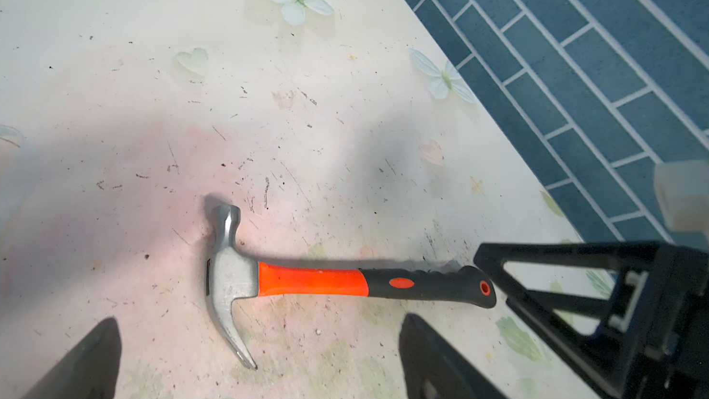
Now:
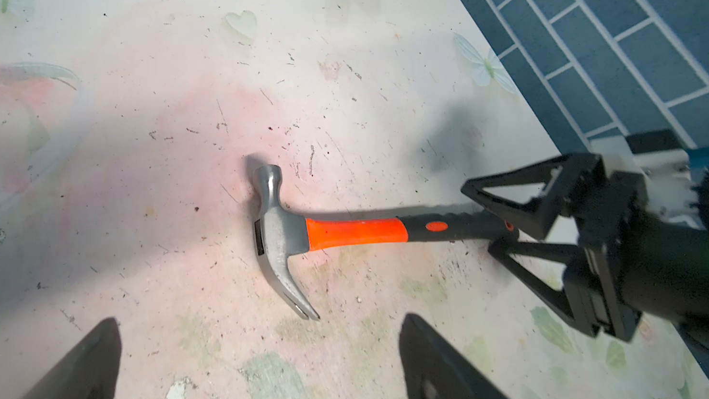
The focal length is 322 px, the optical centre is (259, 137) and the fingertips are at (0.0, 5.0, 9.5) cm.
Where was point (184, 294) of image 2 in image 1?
[134, 347]
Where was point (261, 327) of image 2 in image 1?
[215, 373]
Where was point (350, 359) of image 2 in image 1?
[310, 395]
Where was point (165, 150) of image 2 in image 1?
[113, 199]
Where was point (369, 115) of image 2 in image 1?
[325, 141]
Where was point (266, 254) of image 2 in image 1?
[212, 297]
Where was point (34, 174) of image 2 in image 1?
out of view
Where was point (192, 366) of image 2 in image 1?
out of view
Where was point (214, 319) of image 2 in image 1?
[166, 370]
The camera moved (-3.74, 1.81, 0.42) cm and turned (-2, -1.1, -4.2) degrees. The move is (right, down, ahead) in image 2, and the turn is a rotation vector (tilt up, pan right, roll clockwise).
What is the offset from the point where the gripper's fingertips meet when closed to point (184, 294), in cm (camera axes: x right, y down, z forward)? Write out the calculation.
Same point in image 1: (134, 347)
Lens distortion: small
With the camera's turn undone = (134, 347) rotated by (2, 1.1, 4.2) degrees = (129, 321)
Disparity in x = 129 - 184 = -55 px
Pixels from centre = 129 - 259 = -130 px
Depth = (focal length * move right - pixels from centre * move ahead) / disparity = (322 * (-3.74) - (-130) * 0.42) / (-55) = (-1204.28 - (-54.6)) / (-55) = -1149.68 / (-55) = 20.9 cm
Right of the camera ~ -4.8 cm
Down from the camera ~ 9.5 cm
Offset = (right, down, depth) - fingertips = (-4.8, 9.5, 20.9) - (0.0, 5.0, 9.5) = (-4.8, 4.5, 11.4) cm
Would the fingertips close on that exact spot? no
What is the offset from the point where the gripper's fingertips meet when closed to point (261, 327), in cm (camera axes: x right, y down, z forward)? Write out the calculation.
Same point in image 1: (215, 373)
Lens distortion: small
With the camera's turn undone = (215, 373) rotated by (2, 1.1, 4.2) degrees = (206, 352)
Disparity in x = 206 - 261 = -55 px
Pixels from centre = 206 - 259 = -53 px
Depth = (focal length * move right - pixels from centre * move ahead) / disparity = (322 * (-3.74) - (-53) * 0.42) / (-55) = (-1204.28 - (-22.26)) / (-55) = -1182.02 / (-55) = 21.5 cm
Right of the camera ~ 0.1 cm
Down from the camera ~ 11.8 cm
Offset = (right, down, depth) - fingertips = (0.1, 11.8, 21.5) - (0.0, 5.0, 9.5) = (0.1, 6.8, 12.0) cm
Would the fingertips close on that exact spot? no
